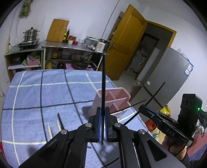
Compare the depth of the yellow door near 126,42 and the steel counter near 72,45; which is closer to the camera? the steel counter
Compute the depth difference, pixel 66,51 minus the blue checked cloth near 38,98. 97.9 centimeters
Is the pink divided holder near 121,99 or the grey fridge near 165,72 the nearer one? the pink divided holder
